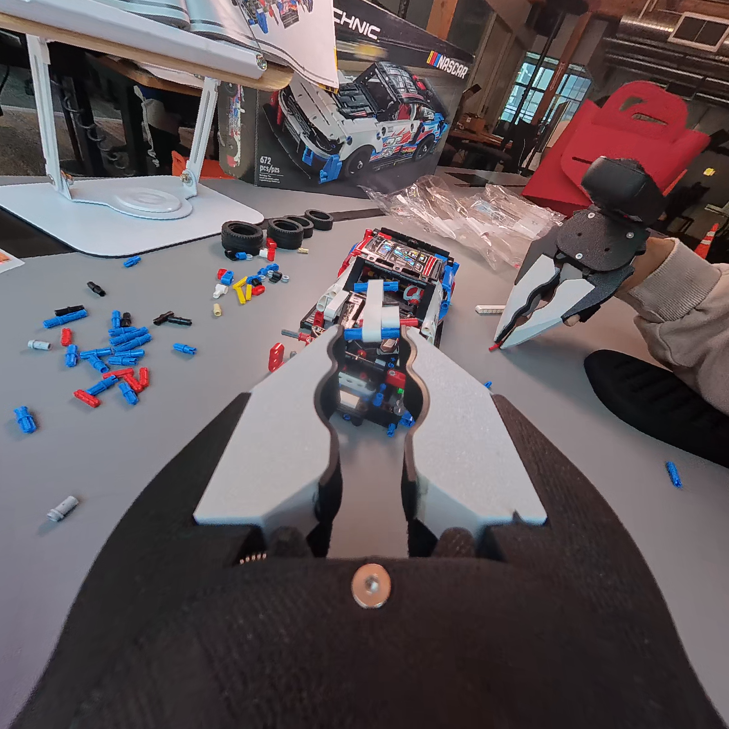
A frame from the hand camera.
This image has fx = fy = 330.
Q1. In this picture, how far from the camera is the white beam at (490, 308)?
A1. 41.7 centimetres

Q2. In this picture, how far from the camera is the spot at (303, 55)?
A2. 40.3 centimetres

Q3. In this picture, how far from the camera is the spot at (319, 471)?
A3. 7.3 centimetres

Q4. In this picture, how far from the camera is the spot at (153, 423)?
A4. 19.6 centimetres

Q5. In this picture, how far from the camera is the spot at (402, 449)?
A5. 23.1 centimetres

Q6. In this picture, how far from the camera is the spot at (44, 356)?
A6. 21.1 centimetres

